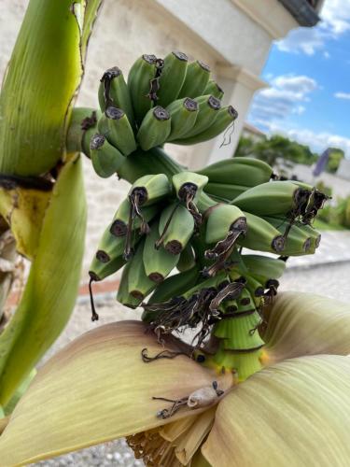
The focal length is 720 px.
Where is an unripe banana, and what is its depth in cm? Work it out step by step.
Position in the image: (273, 199)
Opposite edges: (232, 202), (308, 197)
Apparent size = √((308 − 232)² + (202 − 197)²) = 76 px
Physical size ≈ 7.6 cm
Depth = focal length × physical size / apparent size = 720 × 7.6 / 76 = 72.0 cm
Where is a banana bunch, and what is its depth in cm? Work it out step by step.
Position in the image: (191, 212)
Opposite edges: (138, 61), (253, 372)
Apparent size = √((253 − 138)² + (372 − 61)²) = 332 px
Physical size ≈ 34.6 cm
Depth = focal length × physical size / apparent size = 720 × 34.6 / 332 = 75.0 cm
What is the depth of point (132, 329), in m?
0.74
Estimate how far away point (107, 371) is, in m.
0.69
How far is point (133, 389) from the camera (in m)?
0.67
